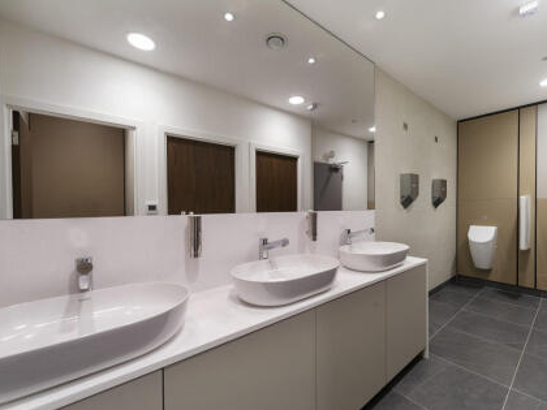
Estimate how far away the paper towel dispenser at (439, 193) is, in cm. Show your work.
Edges: (436, 178), (436, 208)
Real span ≈ 40.7 cm
Span in pixels = 208 - 178 = 30 px
Focal length ≈ 240 px
Depth = focal length · real span / span in pixels = 240 · 40.7 / 30 = 325.6 cm
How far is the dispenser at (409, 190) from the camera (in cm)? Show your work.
Edges: (407, 173), (407, 208)
Real span ≈ 39.1 cm
Span in pixels = 208 - 173 = 35 px
Depth = focal length · real span / span in pixels = 240 · 39.1 / 35 = 268.1 cm
